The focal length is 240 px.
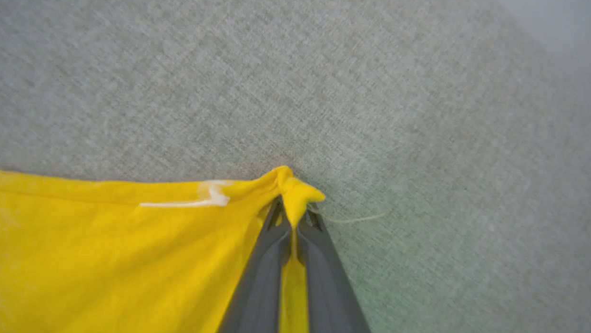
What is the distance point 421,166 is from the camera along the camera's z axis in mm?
100

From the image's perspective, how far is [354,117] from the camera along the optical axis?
96mm

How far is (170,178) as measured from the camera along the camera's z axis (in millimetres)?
85

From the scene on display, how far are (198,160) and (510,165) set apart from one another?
0.461 ft

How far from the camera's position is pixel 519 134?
111mm

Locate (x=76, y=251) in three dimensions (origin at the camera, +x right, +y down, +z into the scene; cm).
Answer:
(-7.8, 3.0, 8.0)

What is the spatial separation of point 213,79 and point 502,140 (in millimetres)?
132

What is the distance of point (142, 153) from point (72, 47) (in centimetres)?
4.6

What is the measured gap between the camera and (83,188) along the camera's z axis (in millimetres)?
81

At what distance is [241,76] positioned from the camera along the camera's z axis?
0.291 ft

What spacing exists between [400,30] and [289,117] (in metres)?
0.064

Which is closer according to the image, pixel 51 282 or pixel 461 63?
pixel 51 282

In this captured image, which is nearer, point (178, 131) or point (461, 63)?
point (178, 131)

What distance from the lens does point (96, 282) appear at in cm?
8.1

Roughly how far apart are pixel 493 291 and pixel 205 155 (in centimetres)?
14.2

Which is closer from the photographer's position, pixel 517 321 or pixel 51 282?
pixel 51 282

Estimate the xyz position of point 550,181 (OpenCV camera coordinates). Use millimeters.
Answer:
(130, 7, 114)

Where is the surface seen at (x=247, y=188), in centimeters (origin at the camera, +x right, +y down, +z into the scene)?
(-1.8, 0.8, 8.8)

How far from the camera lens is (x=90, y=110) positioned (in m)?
0.080

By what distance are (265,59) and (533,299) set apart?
0.171 meters

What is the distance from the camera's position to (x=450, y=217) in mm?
102
